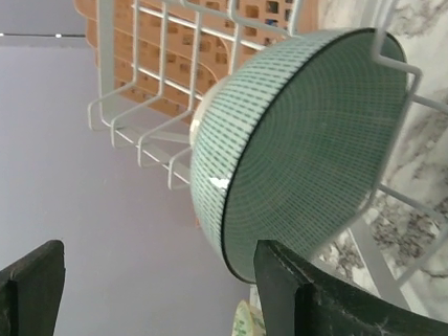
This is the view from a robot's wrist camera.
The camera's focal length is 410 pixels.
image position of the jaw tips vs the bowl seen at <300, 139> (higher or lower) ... lower
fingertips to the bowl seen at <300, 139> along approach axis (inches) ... 2
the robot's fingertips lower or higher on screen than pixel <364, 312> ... higher
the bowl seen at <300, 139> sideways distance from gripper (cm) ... 6 to the right
